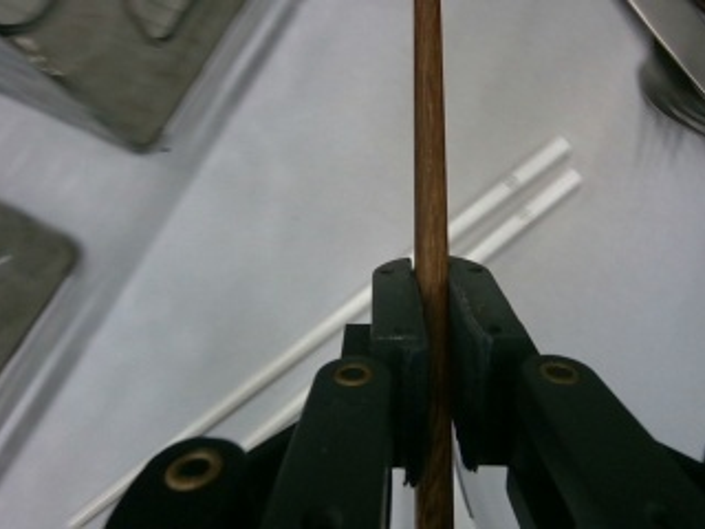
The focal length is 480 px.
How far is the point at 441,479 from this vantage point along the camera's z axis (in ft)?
0.28

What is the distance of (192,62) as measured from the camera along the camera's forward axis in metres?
0.21

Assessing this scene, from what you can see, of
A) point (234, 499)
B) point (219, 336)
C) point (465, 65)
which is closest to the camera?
point (234, 499)

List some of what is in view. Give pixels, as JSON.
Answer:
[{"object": "chopstick", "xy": [428, 166]}]

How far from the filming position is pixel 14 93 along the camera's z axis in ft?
0.71

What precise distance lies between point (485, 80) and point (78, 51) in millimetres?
161

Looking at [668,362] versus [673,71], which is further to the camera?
[673,71]

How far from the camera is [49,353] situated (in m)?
0.20

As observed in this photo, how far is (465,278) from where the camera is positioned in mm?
96

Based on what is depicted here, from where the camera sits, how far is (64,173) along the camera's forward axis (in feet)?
0.72

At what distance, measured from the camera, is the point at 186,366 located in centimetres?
19.4

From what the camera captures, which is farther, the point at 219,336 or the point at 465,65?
the point at 465,65

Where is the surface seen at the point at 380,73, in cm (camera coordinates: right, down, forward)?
(1.3, -8.8, 22.0)

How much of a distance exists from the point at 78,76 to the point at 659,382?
0.24m

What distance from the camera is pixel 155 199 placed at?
0.697 feet

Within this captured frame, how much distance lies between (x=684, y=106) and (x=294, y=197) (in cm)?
17.5

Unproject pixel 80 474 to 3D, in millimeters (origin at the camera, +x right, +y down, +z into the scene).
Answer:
(-102, 79, 186)

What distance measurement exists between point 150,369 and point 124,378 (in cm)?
1.1
